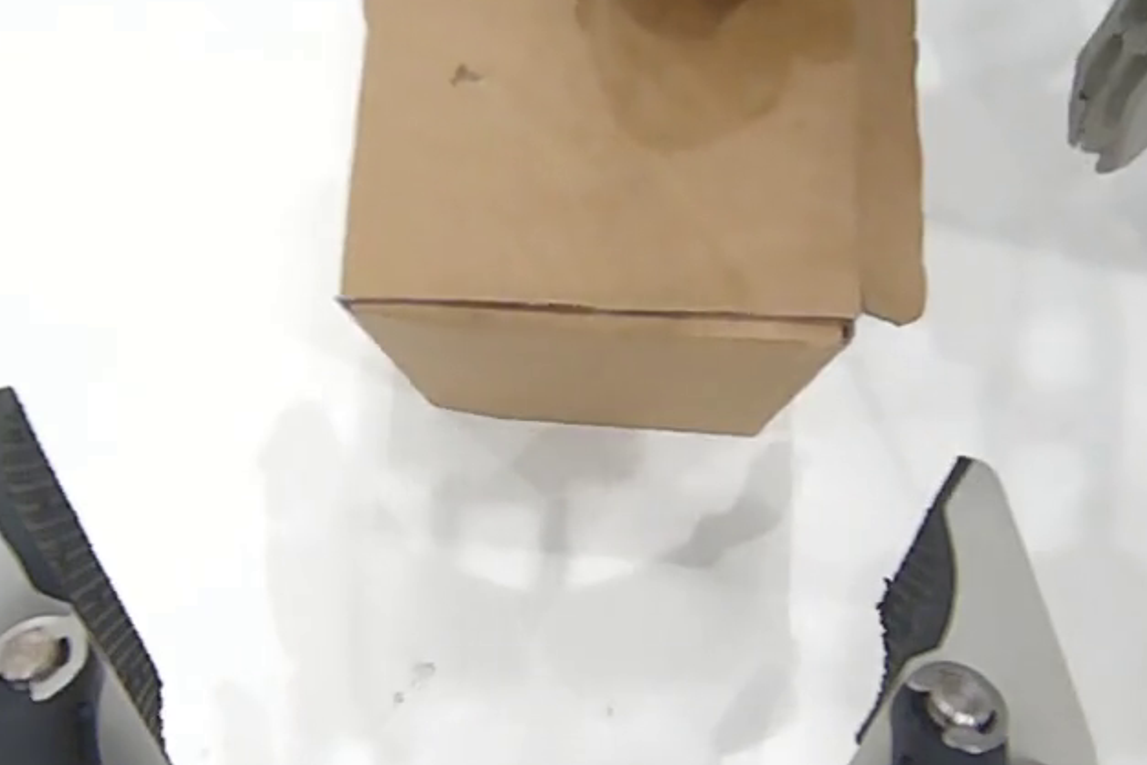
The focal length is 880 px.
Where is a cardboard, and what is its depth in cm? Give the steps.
Pixel: (637, 180)
Opposite edges: (356, 143), (916, 133)
Apparent size = sqrt((916 - 356)^2 + (143 - 133)^2) = 560 px
Real size ≈ 8.8 cm
Distance = focal length * real size / apparent size = 880 * 8.8 / 560 = 13.8 cm
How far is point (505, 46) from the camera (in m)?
0.14
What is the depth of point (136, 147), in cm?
23.6
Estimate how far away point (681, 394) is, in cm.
16.7
